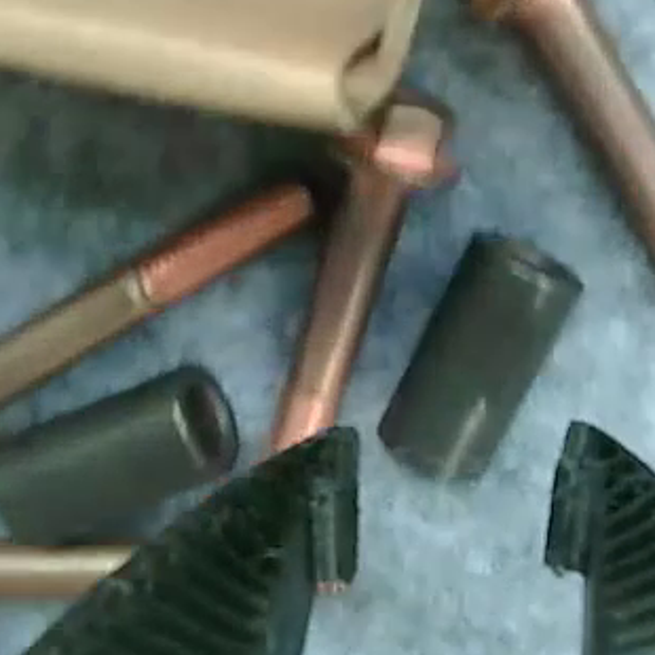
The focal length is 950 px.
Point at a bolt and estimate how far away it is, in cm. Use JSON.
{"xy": [356, 277], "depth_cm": 13.5}
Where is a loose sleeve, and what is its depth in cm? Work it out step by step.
Position in the image: (480, 353)
Edge pixels: (418, 471), (536, 246)
Apparent size = √((536 − 418)² + (471 − 246)²) = 254 px
Real size ≈ 3.9 cm
Distance from the camera = focal length × real size ÷ apparent size = 950 × 3.9 ÷ 254 = 14.6 cm
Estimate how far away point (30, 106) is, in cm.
13.9
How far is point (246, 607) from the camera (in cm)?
9.3
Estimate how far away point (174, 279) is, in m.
0.14
